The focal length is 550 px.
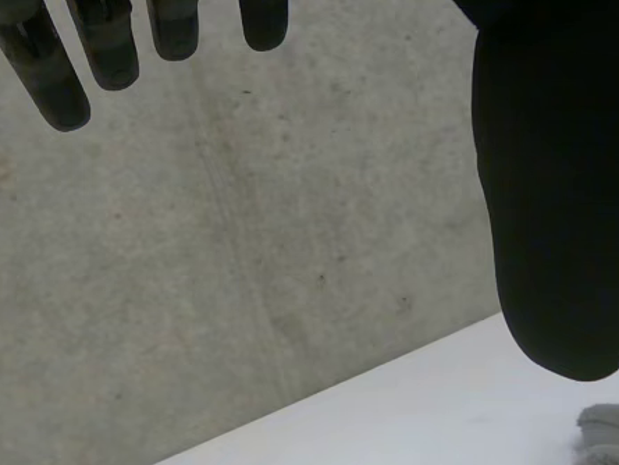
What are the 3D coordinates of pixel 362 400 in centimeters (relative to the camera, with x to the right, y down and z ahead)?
(6.7, 21.4, 69.0)

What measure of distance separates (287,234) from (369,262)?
0.433ft

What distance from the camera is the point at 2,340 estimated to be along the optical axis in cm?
63.3

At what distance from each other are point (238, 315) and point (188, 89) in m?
0.31

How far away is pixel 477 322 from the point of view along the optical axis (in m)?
0.85

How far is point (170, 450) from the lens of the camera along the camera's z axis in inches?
27.40

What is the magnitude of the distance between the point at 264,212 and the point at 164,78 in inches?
8.55

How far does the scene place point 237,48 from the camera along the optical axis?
0.74 metres

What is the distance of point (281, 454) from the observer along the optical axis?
60.6cm

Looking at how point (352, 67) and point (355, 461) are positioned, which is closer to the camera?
point (355, 461)

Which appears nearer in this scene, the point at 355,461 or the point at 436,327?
the point at 355,461

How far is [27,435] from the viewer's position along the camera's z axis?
0.64 metres

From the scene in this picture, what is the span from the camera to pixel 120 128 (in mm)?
687

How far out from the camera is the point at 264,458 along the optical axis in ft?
1.99

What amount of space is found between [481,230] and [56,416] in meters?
0.67

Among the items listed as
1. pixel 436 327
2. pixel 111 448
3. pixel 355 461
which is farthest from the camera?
pixel 436 327

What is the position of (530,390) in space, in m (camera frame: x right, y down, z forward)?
(0.235, 0.168, 0.582)

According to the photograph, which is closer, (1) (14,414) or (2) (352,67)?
(1) (14,414)

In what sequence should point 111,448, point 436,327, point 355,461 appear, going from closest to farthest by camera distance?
1. point 355,461
2. point 111,448
3. point 436,327

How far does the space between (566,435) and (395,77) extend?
0.54 metres

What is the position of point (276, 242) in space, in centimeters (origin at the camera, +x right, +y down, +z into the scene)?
(-4.7, 1.5, 75.4)

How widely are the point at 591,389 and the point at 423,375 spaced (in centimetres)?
21.7

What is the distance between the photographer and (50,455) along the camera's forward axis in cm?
64.7
